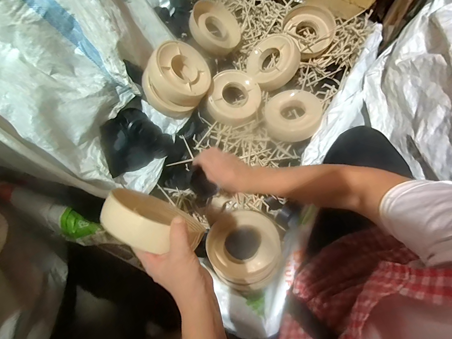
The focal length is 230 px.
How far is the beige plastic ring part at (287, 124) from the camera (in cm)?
64.8
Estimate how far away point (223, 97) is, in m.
0.639
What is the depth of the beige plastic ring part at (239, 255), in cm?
54.6
